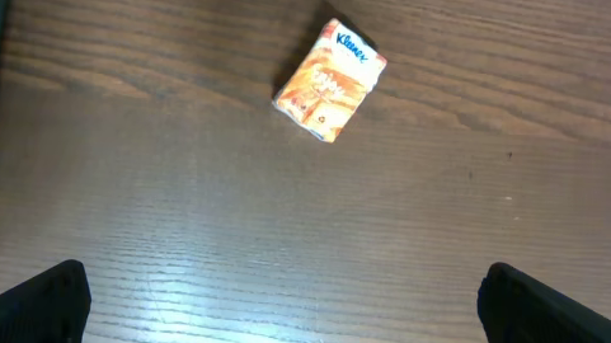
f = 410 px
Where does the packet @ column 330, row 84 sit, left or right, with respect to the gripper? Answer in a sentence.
It's right for the packet @ column 330, row 84.

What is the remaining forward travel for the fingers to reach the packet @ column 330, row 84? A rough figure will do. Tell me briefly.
Close to 8 inches.

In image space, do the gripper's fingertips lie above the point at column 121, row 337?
Yes.

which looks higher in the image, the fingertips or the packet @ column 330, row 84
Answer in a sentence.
In the image, the packet @ column 330, row 84 appears higher than the fingertips.

